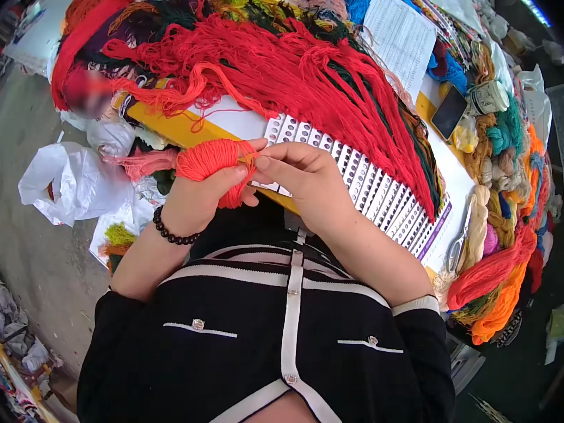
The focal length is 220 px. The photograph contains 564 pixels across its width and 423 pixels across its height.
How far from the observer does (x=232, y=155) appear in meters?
0.228

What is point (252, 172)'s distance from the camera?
0.242 meters

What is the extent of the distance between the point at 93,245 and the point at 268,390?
52.99 inches

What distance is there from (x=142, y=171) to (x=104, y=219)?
45.7cm

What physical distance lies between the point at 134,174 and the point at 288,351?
3.248ft

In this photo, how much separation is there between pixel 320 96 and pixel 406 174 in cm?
23.7

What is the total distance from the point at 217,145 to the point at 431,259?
54.5 centimetres

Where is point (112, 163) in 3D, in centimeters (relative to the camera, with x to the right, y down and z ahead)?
(-70.4, -20.2, 69.6)

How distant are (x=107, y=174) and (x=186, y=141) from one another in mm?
619

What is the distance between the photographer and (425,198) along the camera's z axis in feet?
1.344

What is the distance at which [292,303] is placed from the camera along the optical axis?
22.5 centimetres

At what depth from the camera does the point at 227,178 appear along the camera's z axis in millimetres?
222

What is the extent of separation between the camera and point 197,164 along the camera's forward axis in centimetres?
21.3

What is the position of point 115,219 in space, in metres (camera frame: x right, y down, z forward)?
(-0.904, 0.042, 0.937)

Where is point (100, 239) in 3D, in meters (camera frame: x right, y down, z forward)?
(-1.040, 0.160, 0.927)

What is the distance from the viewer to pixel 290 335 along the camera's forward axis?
0.195 m

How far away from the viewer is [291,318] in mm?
210

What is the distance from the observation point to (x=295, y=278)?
0.260 metres
